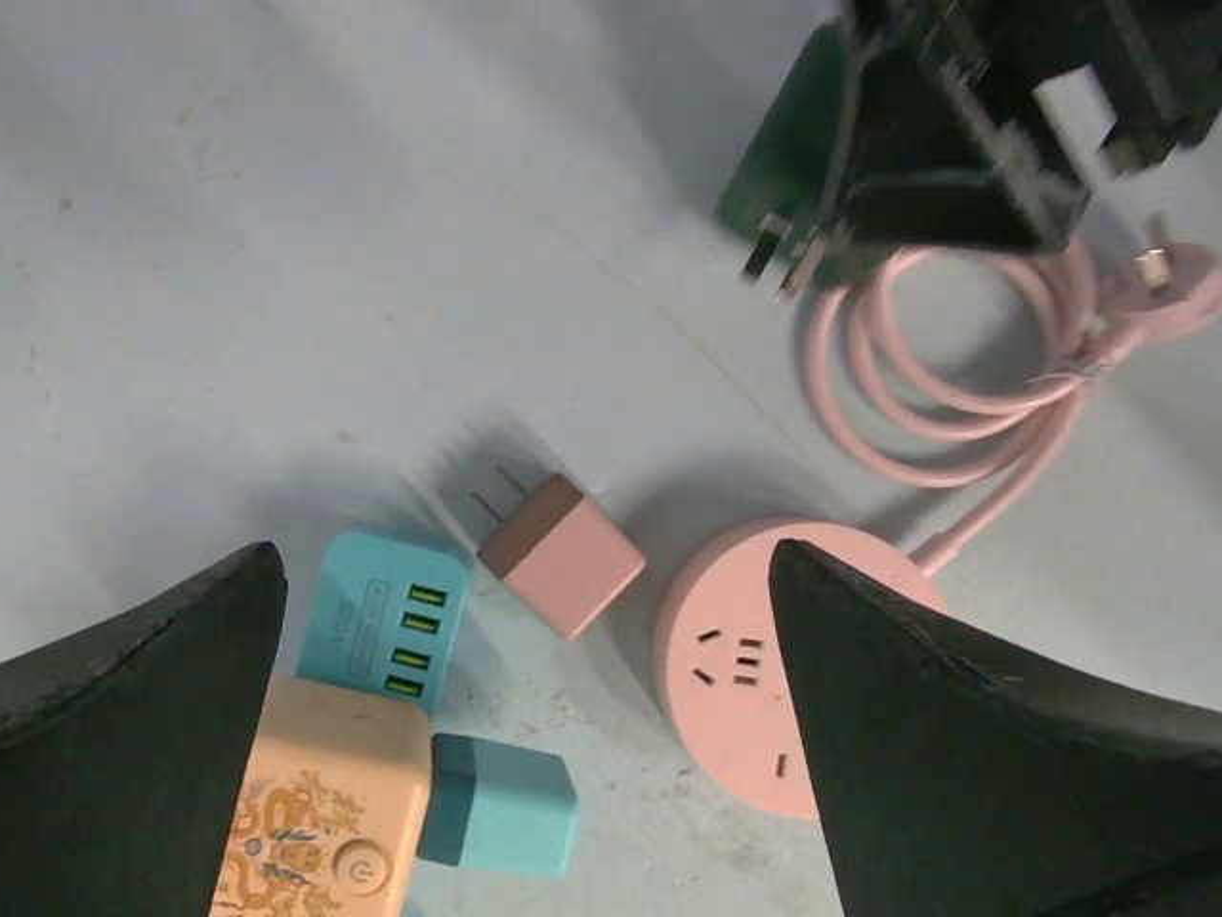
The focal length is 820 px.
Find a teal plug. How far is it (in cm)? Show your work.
Pixel: (503, 807)
Opposite edges: (493, 870), (511, 745)
Size in the image = √((511 − 493)² + (870 − 745)²) = 126 px
Physical size ≈ 3.8 cm
Depth = focal length × physical size ÷ size in the image = 820 × 3.8 ÷ 126 = 24.7 cm
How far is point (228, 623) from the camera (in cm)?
12.0
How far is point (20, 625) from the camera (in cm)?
29.9
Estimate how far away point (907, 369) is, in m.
0.295
